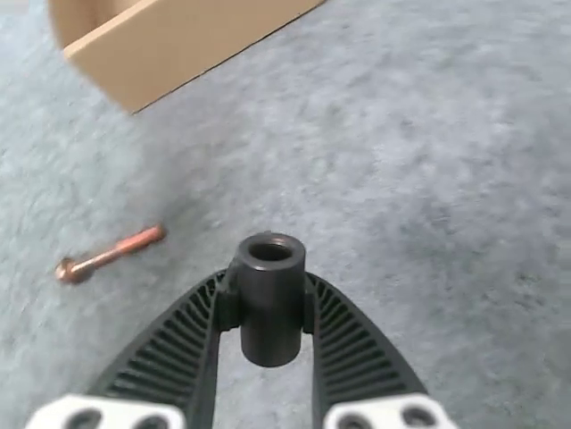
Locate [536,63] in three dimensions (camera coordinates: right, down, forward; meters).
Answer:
(0.142, -0.088, 0.236)

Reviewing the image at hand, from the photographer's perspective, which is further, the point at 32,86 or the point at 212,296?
the point at 32,86

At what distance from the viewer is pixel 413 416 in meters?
0.076

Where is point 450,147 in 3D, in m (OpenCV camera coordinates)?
(0.090, -0.039, 0.233)

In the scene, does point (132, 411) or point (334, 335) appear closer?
point (132, 411)

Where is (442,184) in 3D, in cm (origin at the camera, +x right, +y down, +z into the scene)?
(8.4, -1.7, 22.6)

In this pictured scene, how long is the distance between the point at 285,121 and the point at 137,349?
206mm

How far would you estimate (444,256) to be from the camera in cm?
21.2

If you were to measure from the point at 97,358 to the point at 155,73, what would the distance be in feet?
0.637

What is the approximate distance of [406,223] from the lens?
0.224m

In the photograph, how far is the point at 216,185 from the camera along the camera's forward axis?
0.881ft

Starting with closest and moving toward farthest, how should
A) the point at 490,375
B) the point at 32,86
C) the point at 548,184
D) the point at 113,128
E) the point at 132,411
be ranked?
the point at 132,411
the point at 490,375
the point at 548,184
the point at 113,128
the point at 32,86

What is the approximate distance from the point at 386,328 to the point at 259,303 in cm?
11.5

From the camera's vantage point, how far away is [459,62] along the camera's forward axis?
0.250m

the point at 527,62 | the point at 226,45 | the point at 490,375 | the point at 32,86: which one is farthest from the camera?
the point at 32,86

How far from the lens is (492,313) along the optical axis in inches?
7.76

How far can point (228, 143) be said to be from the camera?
27.8 centimetres

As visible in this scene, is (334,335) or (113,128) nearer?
(334,335)

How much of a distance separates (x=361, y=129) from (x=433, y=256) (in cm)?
9.1

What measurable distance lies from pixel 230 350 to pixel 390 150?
14.9cm

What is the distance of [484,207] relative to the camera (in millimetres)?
216

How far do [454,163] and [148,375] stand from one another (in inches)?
7.83

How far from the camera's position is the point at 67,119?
335 millimetres
